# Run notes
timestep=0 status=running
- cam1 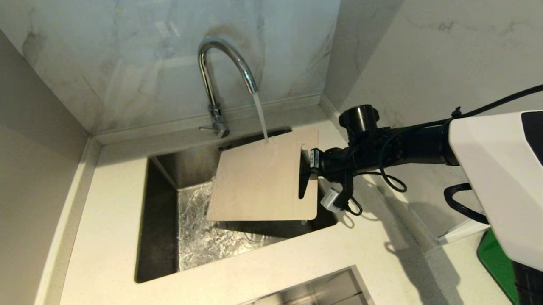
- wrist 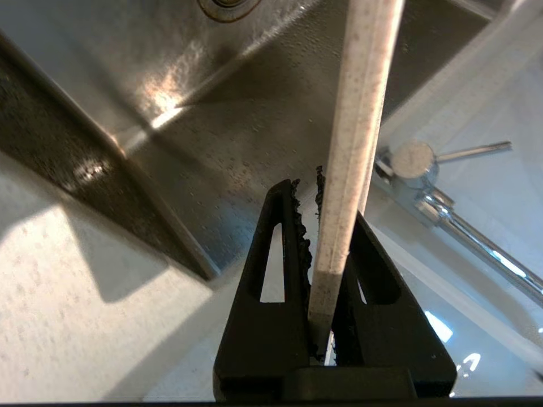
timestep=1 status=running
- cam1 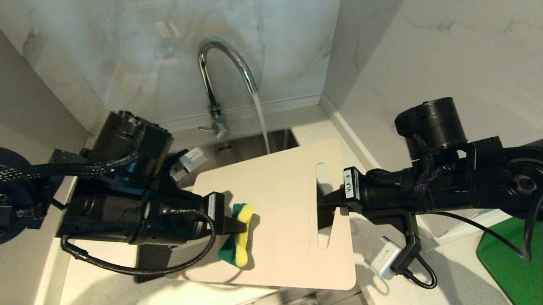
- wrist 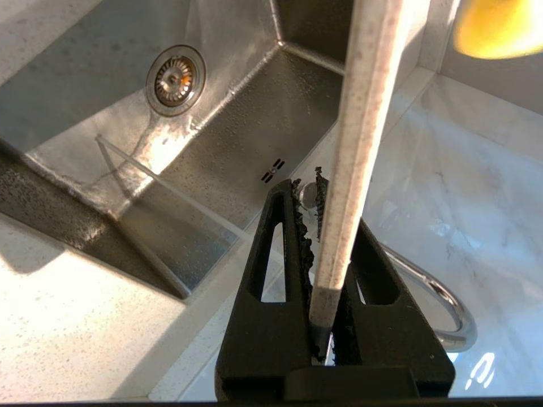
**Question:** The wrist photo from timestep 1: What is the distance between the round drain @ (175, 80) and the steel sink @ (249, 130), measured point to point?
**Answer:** Best guess: 150mm.

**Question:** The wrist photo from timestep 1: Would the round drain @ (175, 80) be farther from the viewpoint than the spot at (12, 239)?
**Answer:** yep

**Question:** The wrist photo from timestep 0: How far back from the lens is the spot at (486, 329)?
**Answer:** Close to 428mm.

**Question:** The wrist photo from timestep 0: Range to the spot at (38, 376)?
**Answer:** 236mm or so.

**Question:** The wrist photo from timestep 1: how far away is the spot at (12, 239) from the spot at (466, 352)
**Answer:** Around 585mm, point to point.

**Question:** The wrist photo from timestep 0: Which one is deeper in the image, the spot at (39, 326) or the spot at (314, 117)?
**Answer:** the spot at (314, 117)

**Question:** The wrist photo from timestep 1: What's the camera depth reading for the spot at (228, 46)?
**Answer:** I'd estimate 626mm.

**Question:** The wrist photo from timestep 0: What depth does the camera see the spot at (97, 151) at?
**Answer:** The spot at (97, 151) sits about 368mm away.

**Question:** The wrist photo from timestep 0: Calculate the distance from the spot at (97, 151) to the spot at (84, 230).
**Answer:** Straight line: 217mm.

